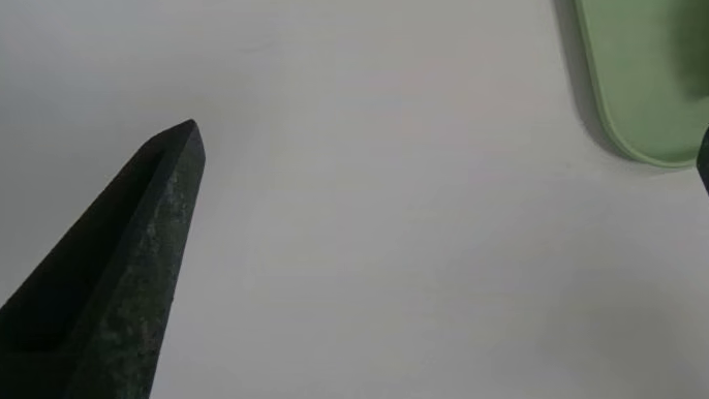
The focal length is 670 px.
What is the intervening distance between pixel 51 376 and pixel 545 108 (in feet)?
0.891

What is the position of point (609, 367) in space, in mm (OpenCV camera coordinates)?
(121, 79, 311)

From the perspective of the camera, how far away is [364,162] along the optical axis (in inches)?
12.10

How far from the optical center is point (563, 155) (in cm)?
30.9

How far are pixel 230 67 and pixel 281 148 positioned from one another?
4.3 cm

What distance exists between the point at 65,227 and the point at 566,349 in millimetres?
235

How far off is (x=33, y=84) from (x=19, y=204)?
0.176 feet

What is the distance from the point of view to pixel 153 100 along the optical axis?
30.5cm

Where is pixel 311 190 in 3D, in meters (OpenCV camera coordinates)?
(-0.019, -0.004, 0.307)

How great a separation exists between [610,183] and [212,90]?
0.625ft

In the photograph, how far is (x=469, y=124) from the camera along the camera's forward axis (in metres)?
0.308

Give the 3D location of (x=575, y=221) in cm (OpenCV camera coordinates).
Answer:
(10.5, 1.0, 30.9)

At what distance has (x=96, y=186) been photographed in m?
0.305

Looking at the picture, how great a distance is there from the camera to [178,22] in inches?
12.01

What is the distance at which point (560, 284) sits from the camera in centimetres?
31.0

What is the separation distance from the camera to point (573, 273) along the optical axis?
0.310 meters

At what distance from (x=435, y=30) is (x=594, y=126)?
0.088 m

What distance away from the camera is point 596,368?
0.310m
